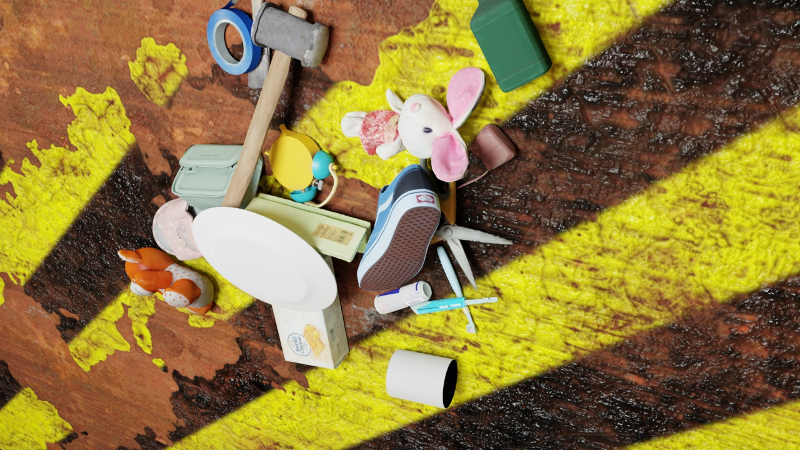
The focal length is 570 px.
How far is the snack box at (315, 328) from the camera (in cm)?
99.1
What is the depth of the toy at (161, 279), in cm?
106.4
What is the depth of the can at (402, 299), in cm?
91.3
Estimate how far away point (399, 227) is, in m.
0.783
